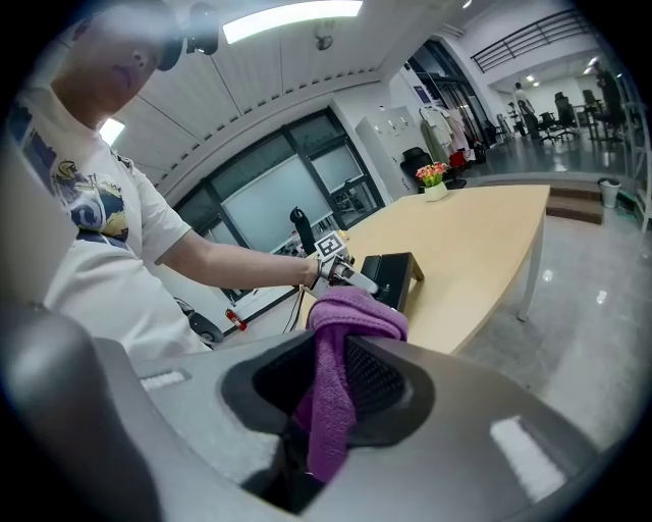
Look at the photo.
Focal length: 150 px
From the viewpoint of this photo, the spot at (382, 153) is 188.9 cm away.
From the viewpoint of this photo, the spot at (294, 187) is 239.1 cm away.
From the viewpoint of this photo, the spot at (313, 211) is 255.1 cm away.
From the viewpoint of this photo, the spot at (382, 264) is 33.3 cm away.
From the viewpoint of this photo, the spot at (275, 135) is 209.1 cm away.
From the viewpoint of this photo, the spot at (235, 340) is 214.8 cm away.
